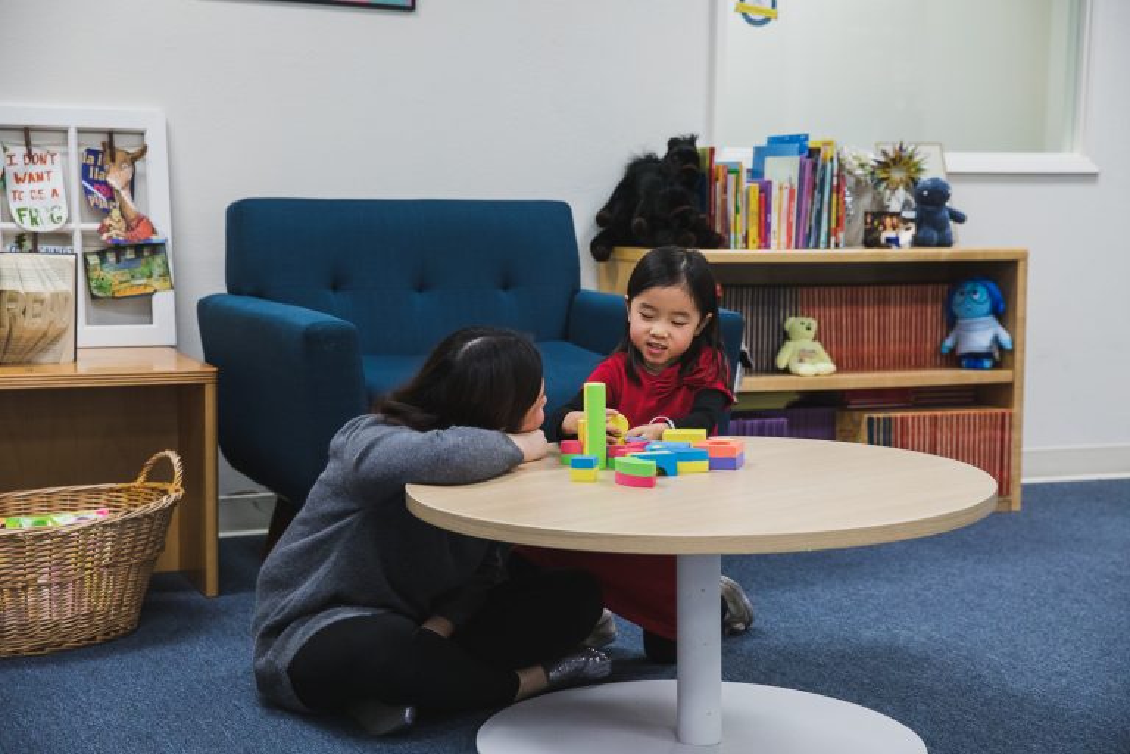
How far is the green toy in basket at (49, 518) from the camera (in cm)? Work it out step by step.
Endpoints: (0, 525), (110, 514)
Physical size ≈ 20.3 cm
Size in pixels = √((110 - 0)² + (525 - 514)²) = 111 px
Focal length ≈ 1320 px
Distance = focal length × physical size / size in pixels = 1320 × 20.3 / 111 = 241.4 cm
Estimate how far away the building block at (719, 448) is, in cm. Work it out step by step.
Endpoints: (694, 446), (743, 446)
Physical size ≈ 6.7 cm
Size in pixels = 743 - 694 = 49 px
Distance = focal length × physical size / size in pixels = 1320 × 6.7 / 49 = 180.5 cm
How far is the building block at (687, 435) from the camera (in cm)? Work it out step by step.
Endpoints: (662, 436), (707, 436)
Physical size ≈ 6.4 cm
Size in pixels = 707 - 662 = 45 px
Distance = focal length × physical size / size in pixels = 1320 × 6.4 / 45 = 187.7 cm
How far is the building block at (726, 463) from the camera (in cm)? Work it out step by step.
Endpoints: (709, 464), (744, 462)
Physical size ≈ 4.8 cm
Size in pixels = √((744 - 709)² + (464 - 462)²) = 35 px
Distance = focal length × physical size / size in pixels = 1320 × 4.8 / 35 = 181.0 cm
